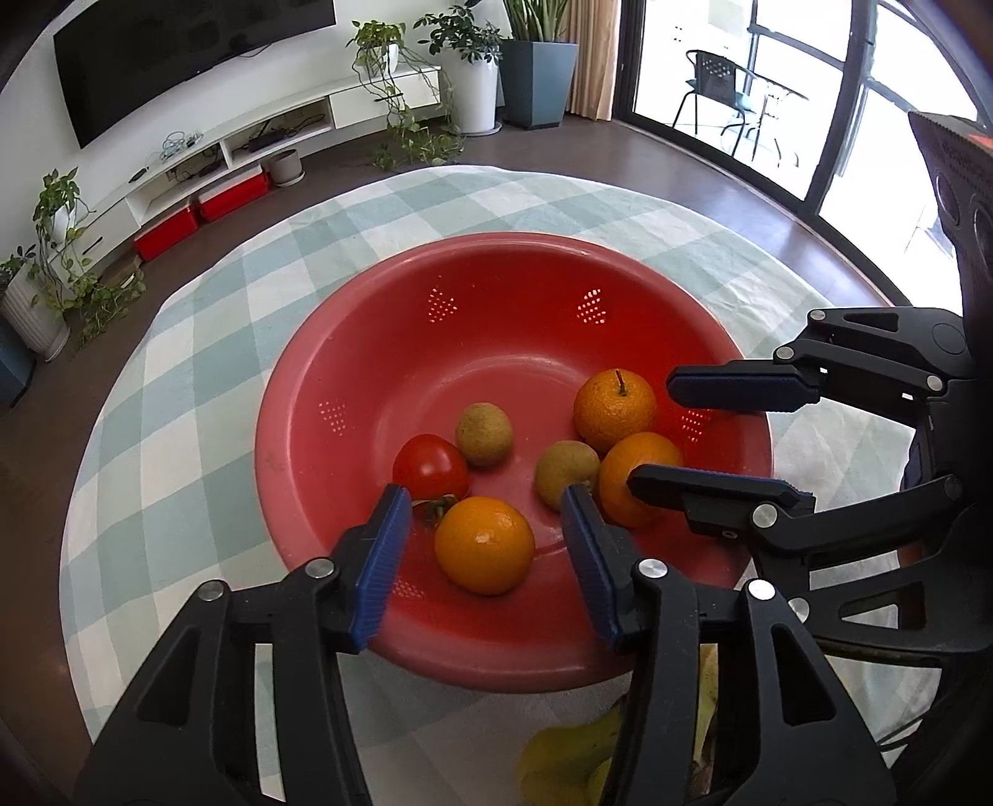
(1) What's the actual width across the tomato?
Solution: 0.029 m
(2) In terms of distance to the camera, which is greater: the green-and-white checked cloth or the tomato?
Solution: the green-and-white checked cloth
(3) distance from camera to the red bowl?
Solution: 0.202 m
